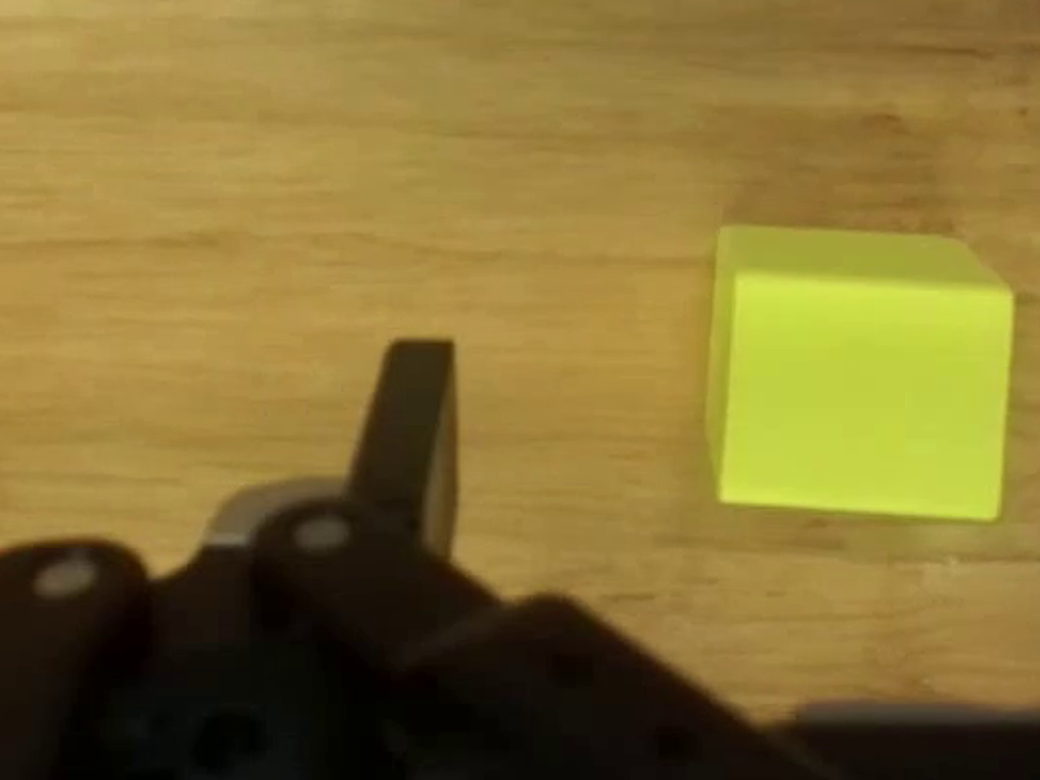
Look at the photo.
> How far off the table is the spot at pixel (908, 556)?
0 mm
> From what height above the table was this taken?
201 mm
